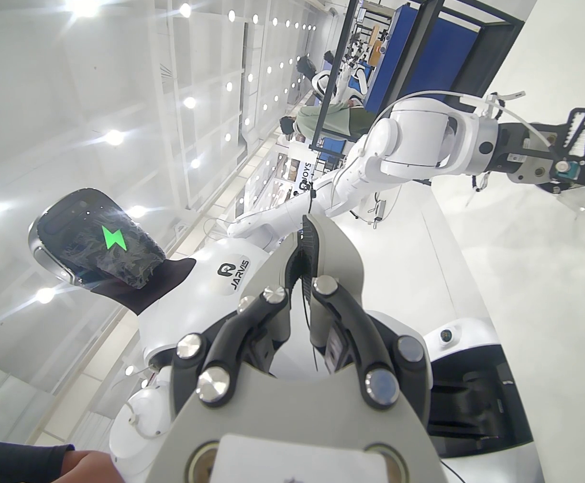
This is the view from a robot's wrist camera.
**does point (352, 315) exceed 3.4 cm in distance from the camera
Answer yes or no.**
Yes.

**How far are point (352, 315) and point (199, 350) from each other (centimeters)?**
5.0 cm.

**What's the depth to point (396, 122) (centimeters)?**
30.0 cm.

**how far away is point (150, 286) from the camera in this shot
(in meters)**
0.463 m.

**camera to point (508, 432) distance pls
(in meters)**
0.632 m.

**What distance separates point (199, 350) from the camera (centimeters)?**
7.1 cm.

